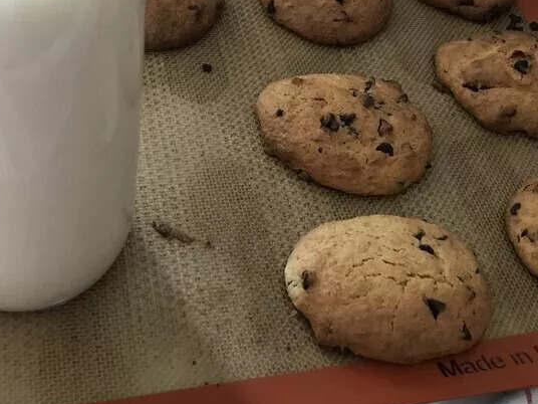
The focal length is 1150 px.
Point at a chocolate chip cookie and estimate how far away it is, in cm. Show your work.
Location: (389, 287)
Endpoints: (285, 267), (490, 310)
Span in the image = √((490 − 285)² + (310 − 267)²) = 209 px
Physical span ≈ 7.8 cm
Depth = focal length × physical span / span in the image = 1150 × 7.8 / 209 = 42.9 cm
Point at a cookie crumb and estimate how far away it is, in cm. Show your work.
Location: (172, 232)
Endpoints: (152, 224), (194, 241)
Span in the image = √((194 − 152)² + (241 − 224)²) = 45 px
Physical span ≈ 1.8 cm
Depth = focal length × physical span / span in the image = 1150 × 1.8 / 45 = 46.0 cm
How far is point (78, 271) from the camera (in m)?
0.407
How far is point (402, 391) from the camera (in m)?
0.422
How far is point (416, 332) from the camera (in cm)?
42.3
